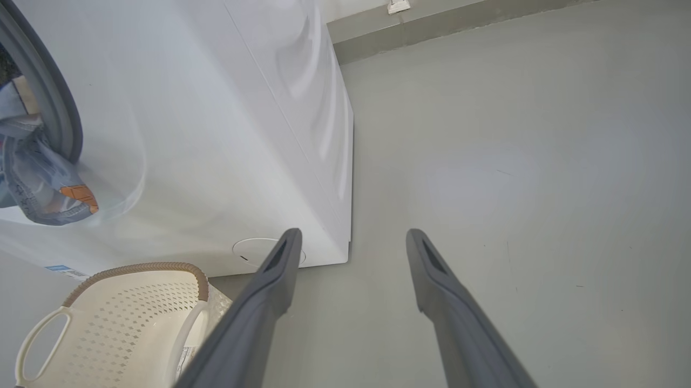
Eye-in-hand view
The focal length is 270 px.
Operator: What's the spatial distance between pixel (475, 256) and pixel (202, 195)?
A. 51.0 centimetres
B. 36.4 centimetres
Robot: B
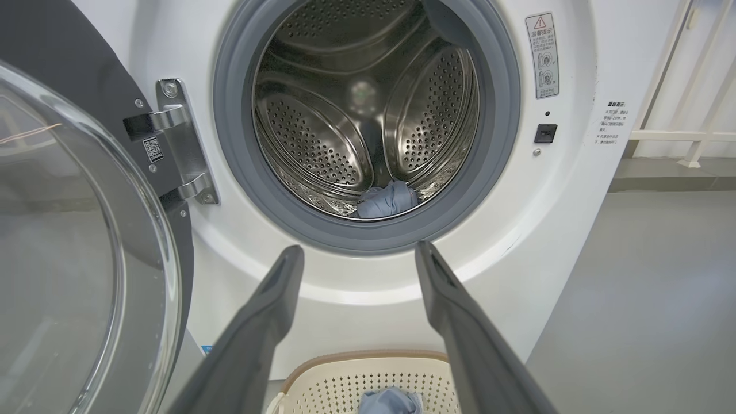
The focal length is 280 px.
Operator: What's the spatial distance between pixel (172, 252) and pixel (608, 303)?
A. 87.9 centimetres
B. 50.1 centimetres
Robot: A
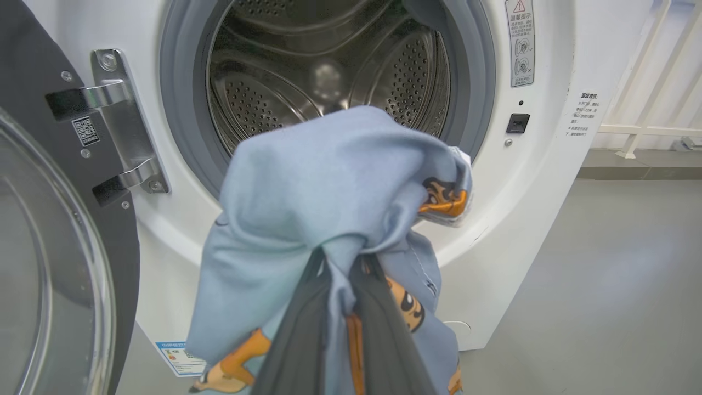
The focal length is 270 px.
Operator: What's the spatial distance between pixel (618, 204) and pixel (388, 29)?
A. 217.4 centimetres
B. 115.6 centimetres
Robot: B
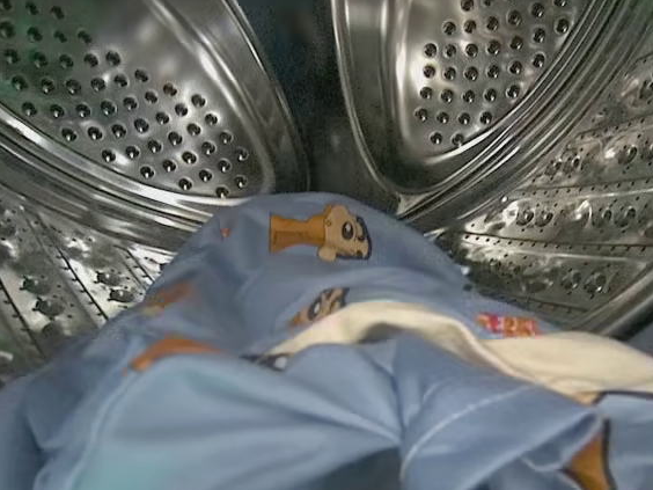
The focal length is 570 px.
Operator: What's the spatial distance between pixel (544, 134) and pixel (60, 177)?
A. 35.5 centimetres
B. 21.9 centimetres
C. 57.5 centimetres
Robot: A
